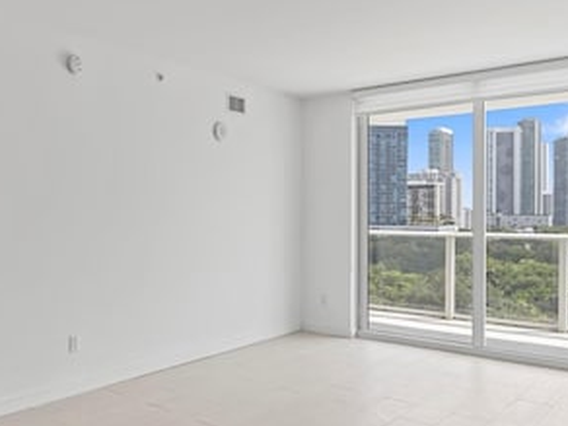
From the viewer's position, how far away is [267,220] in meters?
6.21

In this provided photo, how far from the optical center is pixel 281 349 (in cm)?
578

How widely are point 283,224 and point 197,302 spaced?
1507 millimetres

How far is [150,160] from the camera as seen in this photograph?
4.81 m

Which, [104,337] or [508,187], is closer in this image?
[104,337]

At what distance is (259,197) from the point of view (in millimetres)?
6090

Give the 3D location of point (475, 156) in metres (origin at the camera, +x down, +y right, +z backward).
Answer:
(-0.51, 1.69, -5.82)

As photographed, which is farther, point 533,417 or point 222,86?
point 222,86

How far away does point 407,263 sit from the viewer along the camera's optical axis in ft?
20.6

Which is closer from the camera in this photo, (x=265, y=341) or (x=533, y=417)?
(x=533, y=417)

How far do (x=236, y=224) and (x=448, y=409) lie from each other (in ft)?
8.27

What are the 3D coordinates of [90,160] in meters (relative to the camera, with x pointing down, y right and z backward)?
(-0.38, -1.40, -4.27)

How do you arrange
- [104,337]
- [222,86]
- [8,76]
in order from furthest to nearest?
1. [222,86]
2. [104,337]
3. [8,76]

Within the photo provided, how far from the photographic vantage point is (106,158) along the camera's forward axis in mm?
4397

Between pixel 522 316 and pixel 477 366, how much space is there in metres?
0.73

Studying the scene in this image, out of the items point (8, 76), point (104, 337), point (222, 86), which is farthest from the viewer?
point (222, 86)

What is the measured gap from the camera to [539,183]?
5586mm

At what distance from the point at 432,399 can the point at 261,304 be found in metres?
2.22

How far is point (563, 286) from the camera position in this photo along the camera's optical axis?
18.2 feet

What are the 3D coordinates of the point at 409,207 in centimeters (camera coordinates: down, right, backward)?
(-5, 120, -627)

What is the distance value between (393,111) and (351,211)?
107 centimetres

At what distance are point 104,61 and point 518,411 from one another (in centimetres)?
370

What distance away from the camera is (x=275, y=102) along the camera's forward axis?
20.7ft
